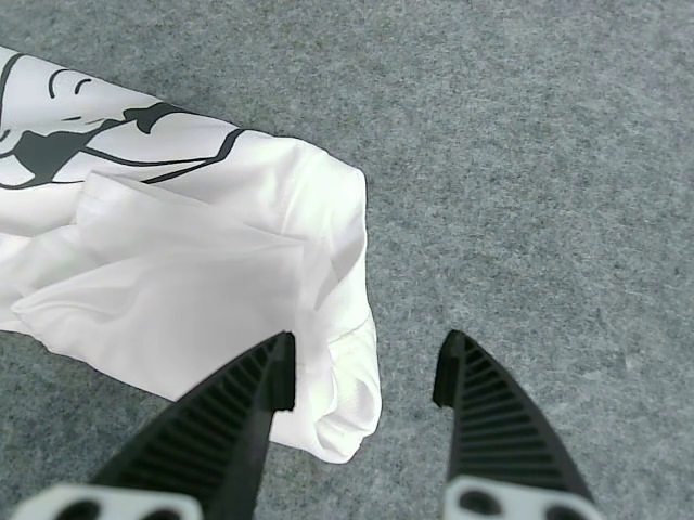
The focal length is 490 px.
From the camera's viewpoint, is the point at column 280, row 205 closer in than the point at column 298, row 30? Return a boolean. True
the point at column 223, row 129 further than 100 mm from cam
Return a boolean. True
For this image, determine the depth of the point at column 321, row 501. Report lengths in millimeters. 193 mm.
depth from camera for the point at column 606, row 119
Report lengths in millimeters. 248 mm.
